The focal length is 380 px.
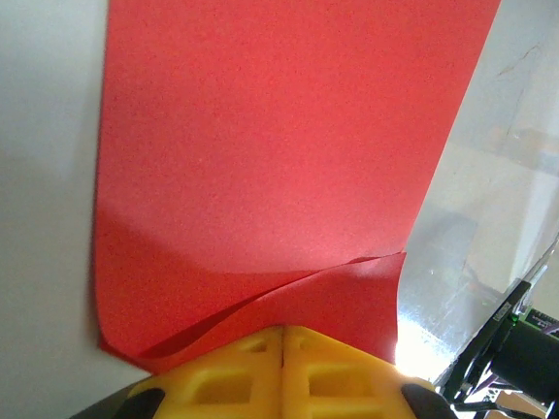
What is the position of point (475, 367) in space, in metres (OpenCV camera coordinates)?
(0.190, 0.153, 0.371)

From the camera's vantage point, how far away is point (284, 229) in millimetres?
82

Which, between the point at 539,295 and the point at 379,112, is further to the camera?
the point at 539,295

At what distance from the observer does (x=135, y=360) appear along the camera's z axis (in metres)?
0.07

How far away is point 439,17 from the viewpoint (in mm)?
91

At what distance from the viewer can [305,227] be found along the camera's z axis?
0.09 metres

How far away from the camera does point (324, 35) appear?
68 mm

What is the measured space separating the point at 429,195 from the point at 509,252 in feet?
0.72

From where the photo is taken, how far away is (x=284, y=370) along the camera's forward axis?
70mm

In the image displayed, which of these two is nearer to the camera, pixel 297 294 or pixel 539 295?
pixel 297 294

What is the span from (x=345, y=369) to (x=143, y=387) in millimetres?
36

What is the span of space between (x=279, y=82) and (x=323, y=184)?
28 millimetres

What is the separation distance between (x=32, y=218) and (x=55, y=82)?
0.02m

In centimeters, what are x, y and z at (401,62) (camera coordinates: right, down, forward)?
(2.8, -3.4, 8.8)

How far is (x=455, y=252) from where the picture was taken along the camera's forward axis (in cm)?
18.3

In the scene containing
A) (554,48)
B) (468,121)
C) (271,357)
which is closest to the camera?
(271,357)

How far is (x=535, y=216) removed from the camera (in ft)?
1.07

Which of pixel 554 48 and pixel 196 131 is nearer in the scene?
pixel 196 131

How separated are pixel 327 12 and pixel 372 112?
28 millimetres

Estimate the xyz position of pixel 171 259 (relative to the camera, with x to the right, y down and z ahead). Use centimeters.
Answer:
(-1.8, 0.8, 6.3)

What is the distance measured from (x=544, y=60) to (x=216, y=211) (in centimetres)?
17.4

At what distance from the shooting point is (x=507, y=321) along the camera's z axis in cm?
39.0

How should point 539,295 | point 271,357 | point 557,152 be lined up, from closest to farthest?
1. point 271,357
2. point 557,152
3. point 539,295
